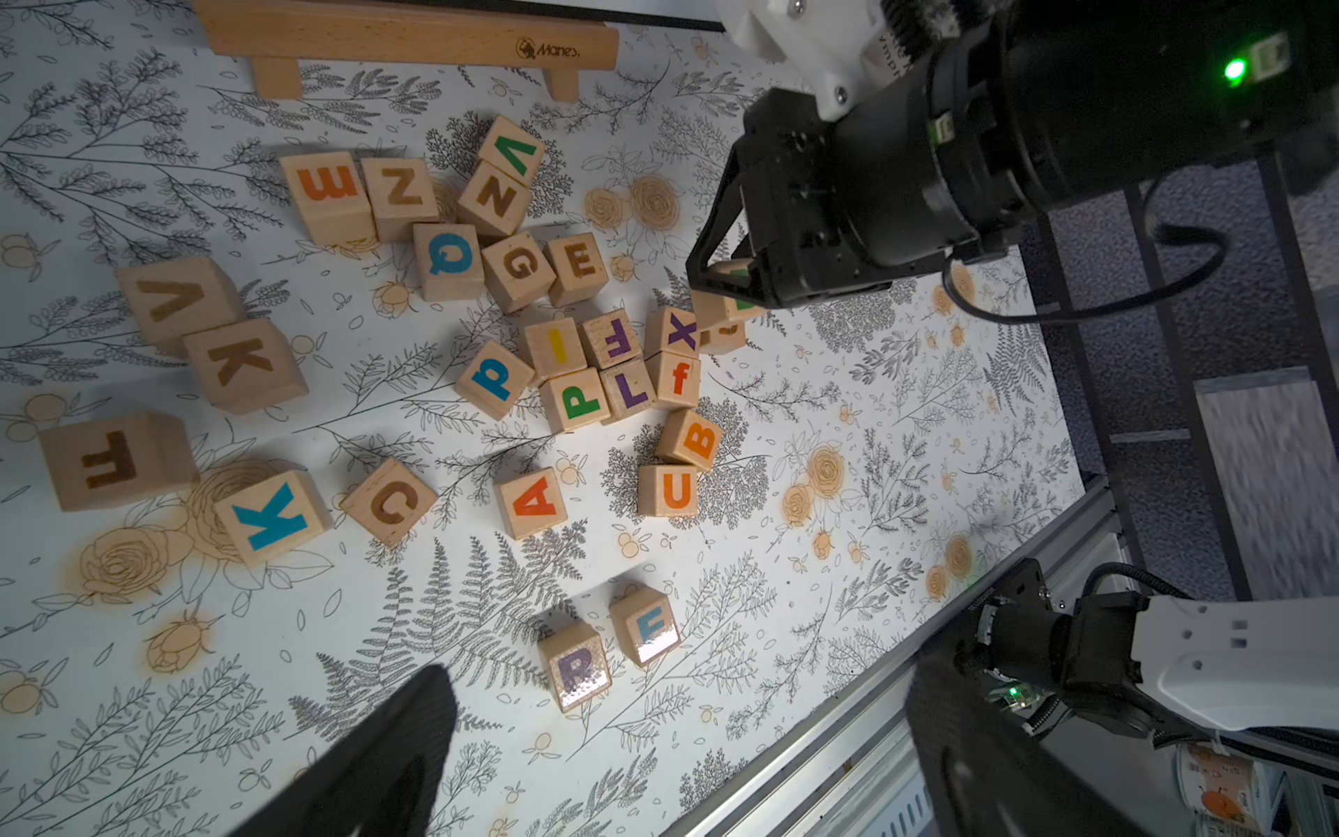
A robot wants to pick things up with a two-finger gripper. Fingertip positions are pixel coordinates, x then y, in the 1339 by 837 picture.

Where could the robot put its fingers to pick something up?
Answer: [[393, 264], [541, 216]]

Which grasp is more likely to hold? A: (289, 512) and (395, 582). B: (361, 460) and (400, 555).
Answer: B

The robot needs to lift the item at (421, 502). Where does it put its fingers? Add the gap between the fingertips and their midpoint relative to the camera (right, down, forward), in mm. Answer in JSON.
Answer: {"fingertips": [[351, 465], [434, 534]], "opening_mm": 52, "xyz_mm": [-145, 41, 241]}

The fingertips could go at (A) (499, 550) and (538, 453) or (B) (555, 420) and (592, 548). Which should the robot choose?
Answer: A

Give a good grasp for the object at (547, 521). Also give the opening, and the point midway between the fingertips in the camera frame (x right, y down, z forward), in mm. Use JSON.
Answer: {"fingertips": [[481, 520], [568, 483]], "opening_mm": 52, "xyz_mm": [-86, 46, 271]}

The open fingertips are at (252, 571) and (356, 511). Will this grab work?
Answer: No

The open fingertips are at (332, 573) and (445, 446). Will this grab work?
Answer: No

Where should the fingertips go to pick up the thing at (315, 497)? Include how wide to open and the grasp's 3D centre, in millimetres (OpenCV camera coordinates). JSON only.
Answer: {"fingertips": [[266, 592], [308, 438]], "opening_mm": 67, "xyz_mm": [-183, 43, 221]}

